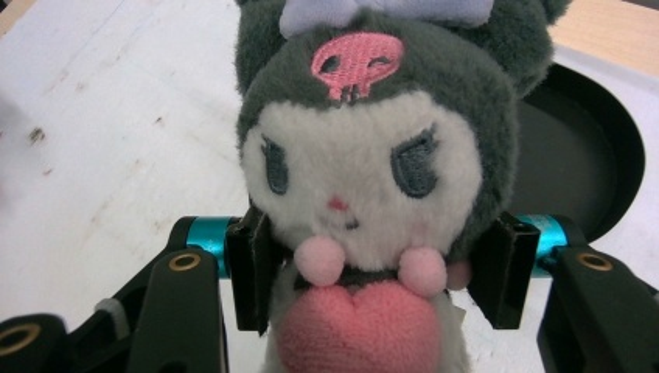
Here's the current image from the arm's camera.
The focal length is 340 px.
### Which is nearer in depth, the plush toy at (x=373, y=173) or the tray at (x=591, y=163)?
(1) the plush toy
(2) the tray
1

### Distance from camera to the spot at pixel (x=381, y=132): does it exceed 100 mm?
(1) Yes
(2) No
2

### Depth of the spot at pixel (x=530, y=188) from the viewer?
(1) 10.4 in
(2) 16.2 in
1

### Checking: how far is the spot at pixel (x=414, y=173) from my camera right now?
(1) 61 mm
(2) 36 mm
1

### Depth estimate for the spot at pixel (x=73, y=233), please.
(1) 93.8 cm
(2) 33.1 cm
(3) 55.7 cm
2

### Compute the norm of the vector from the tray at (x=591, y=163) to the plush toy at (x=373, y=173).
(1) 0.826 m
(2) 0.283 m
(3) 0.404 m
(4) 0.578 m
2

